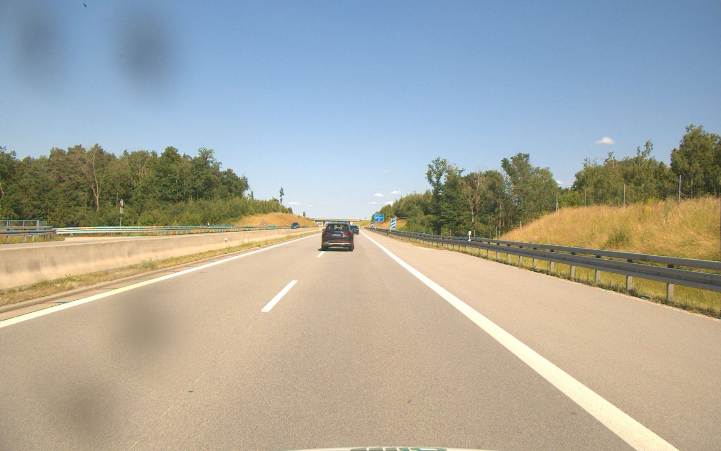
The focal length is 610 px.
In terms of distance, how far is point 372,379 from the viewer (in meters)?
6.13

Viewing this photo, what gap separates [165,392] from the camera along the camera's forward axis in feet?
17.9

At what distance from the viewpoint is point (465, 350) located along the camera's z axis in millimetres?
7650

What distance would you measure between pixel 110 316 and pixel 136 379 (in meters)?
4.36

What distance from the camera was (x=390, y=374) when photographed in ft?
20.7

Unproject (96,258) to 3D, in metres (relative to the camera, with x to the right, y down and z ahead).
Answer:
(-7.38, 0.95, 16.56)

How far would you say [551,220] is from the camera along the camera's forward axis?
3646 cm

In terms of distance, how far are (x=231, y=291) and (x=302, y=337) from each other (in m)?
5.94

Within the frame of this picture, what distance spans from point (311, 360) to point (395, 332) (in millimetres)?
2188

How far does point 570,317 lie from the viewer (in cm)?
1037

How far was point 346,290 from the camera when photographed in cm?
1427

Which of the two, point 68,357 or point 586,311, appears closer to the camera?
point 68,357

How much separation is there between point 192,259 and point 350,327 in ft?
54.0

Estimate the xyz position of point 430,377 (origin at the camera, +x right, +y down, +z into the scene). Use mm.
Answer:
(652, 1508, 6166)

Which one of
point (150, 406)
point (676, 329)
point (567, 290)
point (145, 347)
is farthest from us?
point (567, 290)

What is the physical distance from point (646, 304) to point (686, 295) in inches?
94.1

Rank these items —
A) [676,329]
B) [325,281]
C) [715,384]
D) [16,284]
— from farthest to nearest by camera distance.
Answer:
[325,281], [16,284], [676,329], [715,384]

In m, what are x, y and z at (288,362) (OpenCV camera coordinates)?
(-0.88, 1.51, 6.81)

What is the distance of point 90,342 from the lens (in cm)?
770

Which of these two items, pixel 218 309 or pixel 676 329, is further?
pixel 218 309

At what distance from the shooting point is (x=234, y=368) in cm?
645

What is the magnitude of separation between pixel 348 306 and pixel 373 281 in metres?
5.32

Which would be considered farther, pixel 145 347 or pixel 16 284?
pixel 16 284
